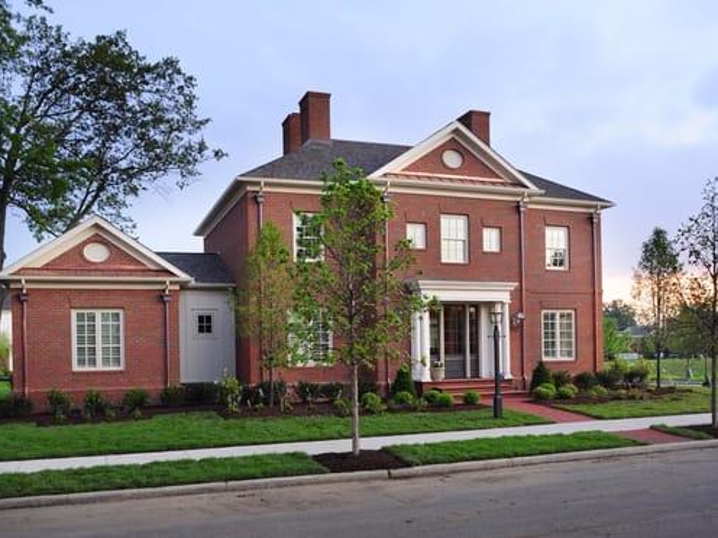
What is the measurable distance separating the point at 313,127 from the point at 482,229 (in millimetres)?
6887

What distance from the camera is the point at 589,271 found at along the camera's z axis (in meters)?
24.6

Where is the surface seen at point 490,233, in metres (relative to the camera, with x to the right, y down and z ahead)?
(4.21, -1.14, 23.10)

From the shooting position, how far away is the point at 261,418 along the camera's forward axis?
16419 millimetres

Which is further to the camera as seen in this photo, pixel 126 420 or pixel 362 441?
pixel 126 420

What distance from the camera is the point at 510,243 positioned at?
2318 cm

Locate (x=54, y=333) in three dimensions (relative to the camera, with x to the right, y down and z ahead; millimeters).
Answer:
(-8151, 1723, 19042)

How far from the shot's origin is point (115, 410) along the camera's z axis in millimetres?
17608

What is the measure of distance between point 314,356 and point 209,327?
30.7 ft

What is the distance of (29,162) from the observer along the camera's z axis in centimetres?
2130

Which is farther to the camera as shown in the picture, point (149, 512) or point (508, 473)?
point (508, 473)

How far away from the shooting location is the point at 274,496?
9.77m

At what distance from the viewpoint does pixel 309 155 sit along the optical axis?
23086 mm

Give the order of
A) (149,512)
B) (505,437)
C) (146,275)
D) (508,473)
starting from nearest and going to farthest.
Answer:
(149,512)
(508,473)
(505,437)
(146,275)

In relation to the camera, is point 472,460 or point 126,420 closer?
point 472,460

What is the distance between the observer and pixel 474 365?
22.7 m

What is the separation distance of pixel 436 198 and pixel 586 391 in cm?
757

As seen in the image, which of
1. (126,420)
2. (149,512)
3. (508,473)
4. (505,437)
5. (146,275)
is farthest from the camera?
(146,275)

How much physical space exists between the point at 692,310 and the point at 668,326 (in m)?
11.5

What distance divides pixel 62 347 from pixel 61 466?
8.50 metres

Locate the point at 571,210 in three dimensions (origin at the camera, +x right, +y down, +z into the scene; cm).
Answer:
(719, -199, 2443)

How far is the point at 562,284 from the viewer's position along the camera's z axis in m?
24.1

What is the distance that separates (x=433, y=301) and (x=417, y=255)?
930 cm
